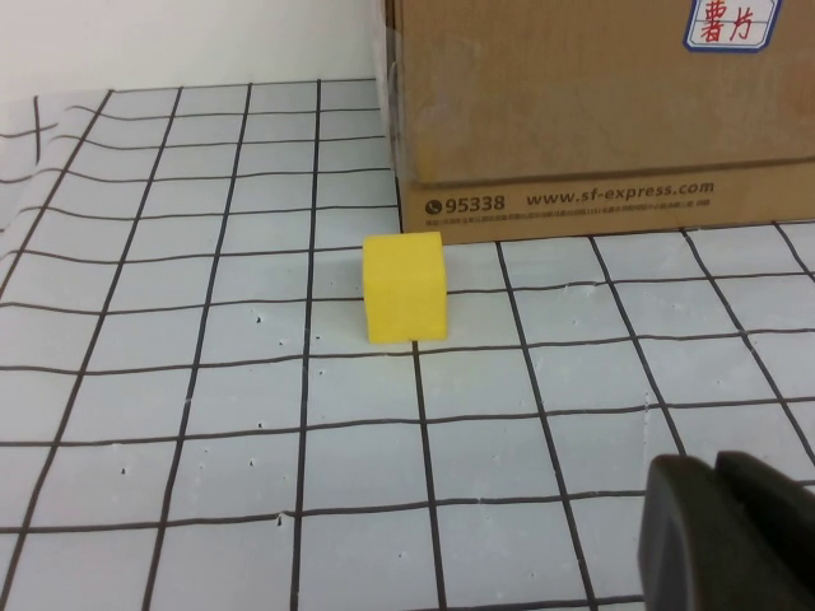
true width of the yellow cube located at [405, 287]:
36 mm
